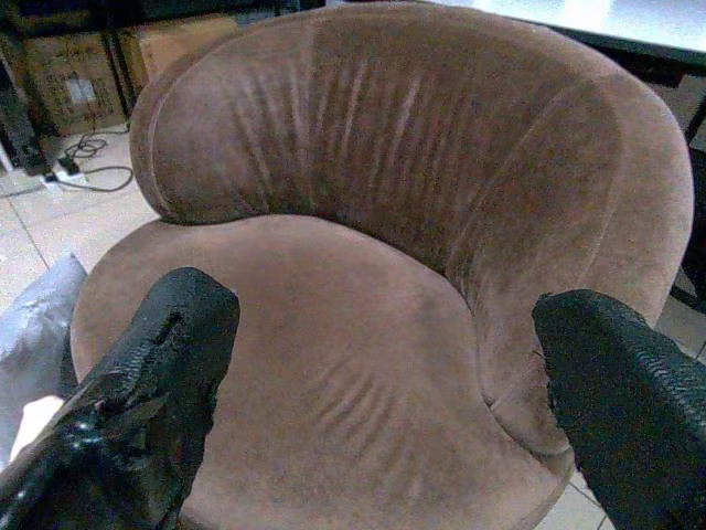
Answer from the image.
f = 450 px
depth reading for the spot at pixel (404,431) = 507 millimeters
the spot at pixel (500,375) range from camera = 518 millimeters
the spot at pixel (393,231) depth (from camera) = 786 millimeters
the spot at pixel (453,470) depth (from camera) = 485 millimeters
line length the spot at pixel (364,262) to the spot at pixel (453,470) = 361 millimeters
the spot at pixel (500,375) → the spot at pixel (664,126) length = 344 millimeters
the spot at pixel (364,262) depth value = 752 millimeters
